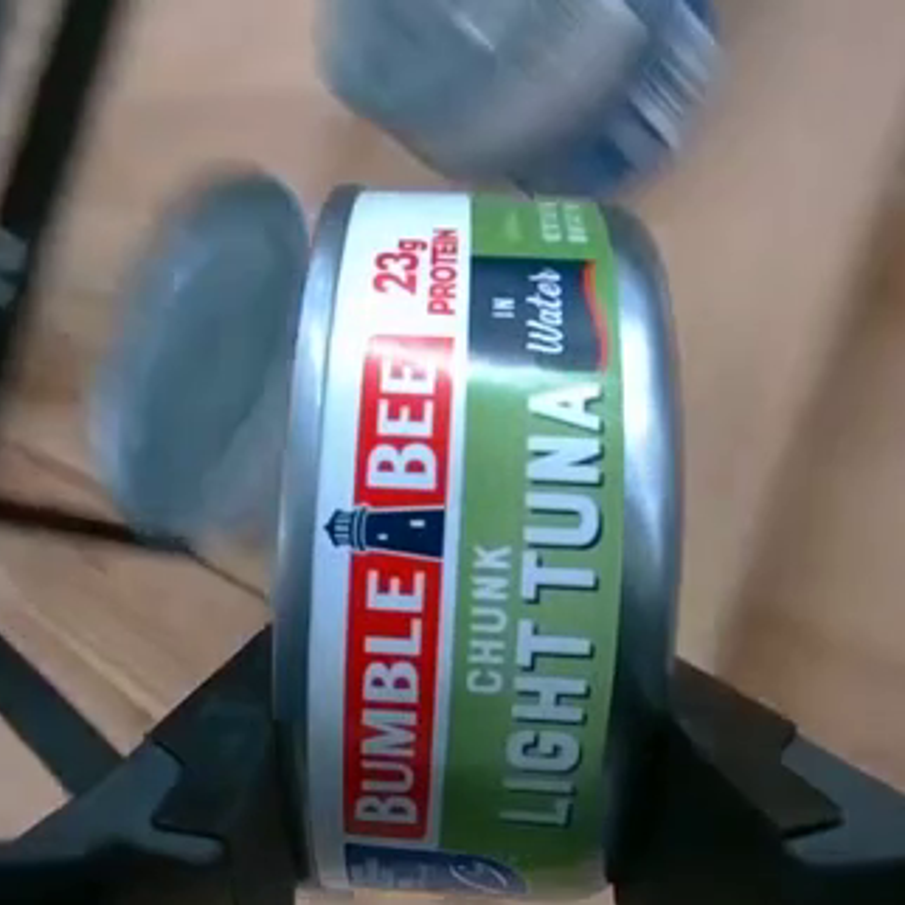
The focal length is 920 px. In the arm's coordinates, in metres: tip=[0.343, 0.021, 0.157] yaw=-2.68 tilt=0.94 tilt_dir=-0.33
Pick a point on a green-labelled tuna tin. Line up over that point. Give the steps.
Green-labelled tuna tin: at (482, 535)
Spot straight below the gripper: (881, 705)
Error right in the image ≈ 0.024 m, after correcting for the viewing angle (in raw pixels, the point is left of the landing spot)
Error up in the image ≈ 0.008 m
Image right, in the arm's axes = (cos(yaw), sin(yaw)) = (cos(-2.68), sin(-2.68)) = (-0.895, -0.445)
Image up, in the arm's axes = (-sin(yaw), cos(yaw)) = (0.445, -0.895)
Move = error right × image right + error up × image up = 0.024 × (-0.895, -0.445) + 0.008 × (0.445, -0.895) = (-0.018, -0.018) m
Goal = tip + move = (0.343, 0.021) + (-0.018, -0.018) = (0.325, 0.003) m
Length of the move = √((-0.018)² + (-0.018)²) = 0.025 m
Already lined up (within 0.02 m)? 0.025 ≥ 0.02, so no
